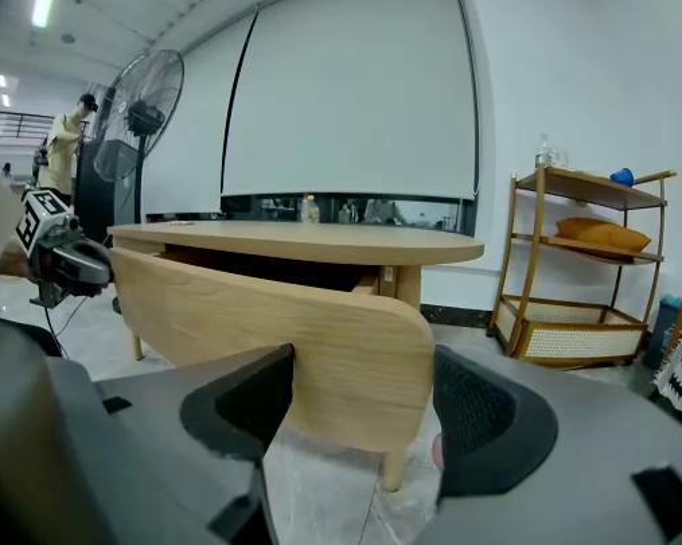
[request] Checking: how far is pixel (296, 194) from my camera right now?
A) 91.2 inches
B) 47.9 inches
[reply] B
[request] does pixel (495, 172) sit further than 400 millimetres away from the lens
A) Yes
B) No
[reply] A
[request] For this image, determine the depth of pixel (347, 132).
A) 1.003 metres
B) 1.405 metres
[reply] A
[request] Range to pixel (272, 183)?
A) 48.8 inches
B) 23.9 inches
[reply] A
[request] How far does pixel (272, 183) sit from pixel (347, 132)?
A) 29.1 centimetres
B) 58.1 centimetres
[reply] B
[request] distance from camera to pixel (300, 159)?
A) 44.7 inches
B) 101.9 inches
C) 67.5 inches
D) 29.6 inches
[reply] A
